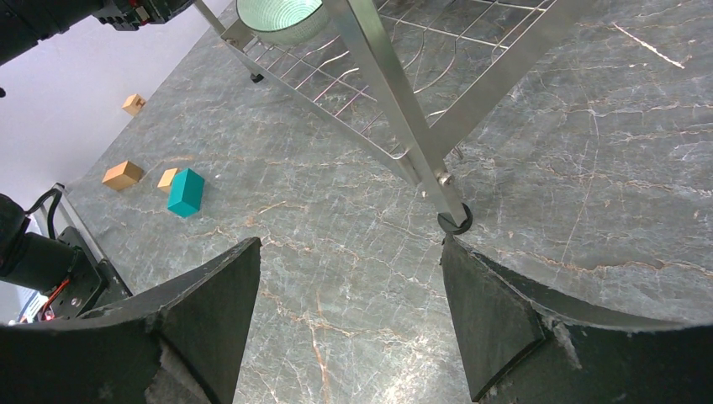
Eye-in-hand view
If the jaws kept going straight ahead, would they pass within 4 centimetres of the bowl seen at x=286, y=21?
No
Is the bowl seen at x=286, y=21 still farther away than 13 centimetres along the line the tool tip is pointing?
Yes
